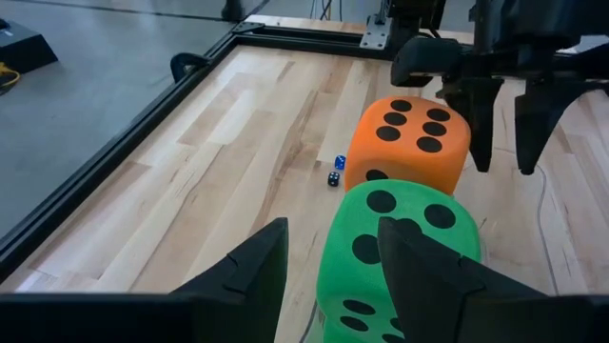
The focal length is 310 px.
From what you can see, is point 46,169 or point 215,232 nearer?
point 215,232

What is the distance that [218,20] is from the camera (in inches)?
130.29

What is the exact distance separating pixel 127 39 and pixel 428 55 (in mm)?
3594

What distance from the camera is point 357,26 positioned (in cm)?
73.0

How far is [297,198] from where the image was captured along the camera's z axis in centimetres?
39.2

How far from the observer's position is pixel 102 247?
349 millimetres

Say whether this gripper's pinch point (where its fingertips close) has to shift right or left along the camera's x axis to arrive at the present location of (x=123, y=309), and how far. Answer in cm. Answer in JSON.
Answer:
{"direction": "left", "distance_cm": 3.1}

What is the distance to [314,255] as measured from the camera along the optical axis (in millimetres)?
336

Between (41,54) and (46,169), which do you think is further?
(41,54)

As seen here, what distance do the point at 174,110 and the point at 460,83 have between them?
456mm

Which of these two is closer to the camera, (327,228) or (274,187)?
(327,228)

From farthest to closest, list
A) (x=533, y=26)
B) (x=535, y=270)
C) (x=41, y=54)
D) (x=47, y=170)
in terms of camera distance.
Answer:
1. (x=41, y=54)
2. (x=47, y=170)
3. (x=535, y=270)
4. (x=533, y=26)

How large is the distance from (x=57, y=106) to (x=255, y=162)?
259.6cm

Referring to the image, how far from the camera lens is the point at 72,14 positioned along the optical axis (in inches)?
138.66

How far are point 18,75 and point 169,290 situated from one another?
334.5 centimetres

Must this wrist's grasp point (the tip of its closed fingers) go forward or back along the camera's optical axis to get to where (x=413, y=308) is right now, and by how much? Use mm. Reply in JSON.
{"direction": "back", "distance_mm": 29}

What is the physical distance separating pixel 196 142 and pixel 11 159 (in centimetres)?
216.2

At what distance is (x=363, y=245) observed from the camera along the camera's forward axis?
0.507ft

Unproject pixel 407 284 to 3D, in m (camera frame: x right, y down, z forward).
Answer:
(0.027, 0.030, 0.083)

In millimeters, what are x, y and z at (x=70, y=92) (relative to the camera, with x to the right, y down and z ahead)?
(-1849, -636, 2384)

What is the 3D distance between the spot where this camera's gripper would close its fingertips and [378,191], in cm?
7.1

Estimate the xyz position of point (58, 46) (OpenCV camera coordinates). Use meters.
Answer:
(-2.426, -1.248, 2.973)

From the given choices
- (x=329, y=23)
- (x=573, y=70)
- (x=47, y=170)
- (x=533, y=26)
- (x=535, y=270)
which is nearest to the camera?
(x=533, y=26)

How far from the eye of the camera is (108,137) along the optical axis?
6.535 feet

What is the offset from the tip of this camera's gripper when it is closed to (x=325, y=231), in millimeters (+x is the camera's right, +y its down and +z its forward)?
(12, 46, 247)

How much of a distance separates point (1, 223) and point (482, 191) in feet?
6.981

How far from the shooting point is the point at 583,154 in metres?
0.432
